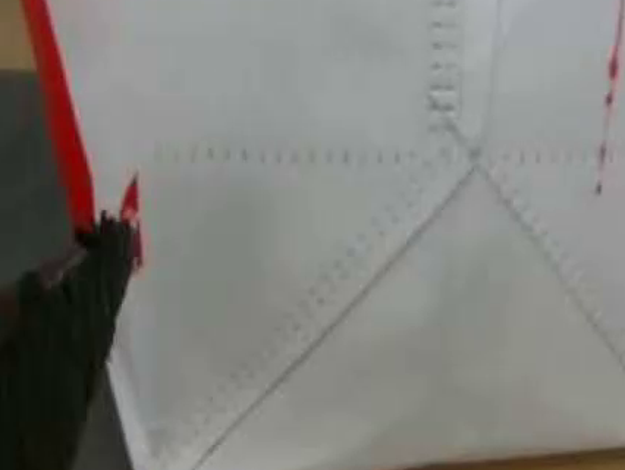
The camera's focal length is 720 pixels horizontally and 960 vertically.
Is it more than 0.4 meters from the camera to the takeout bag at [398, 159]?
Nope.

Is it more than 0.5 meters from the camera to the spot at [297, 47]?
Nope.

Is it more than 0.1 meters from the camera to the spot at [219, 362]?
Yep.

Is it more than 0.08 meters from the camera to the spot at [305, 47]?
Yep.

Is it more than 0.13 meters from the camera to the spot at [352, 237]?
Yep.

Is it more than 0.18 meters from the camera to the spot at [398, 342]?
Yep.

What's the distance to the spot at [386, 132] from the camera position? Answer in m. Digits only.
0.207

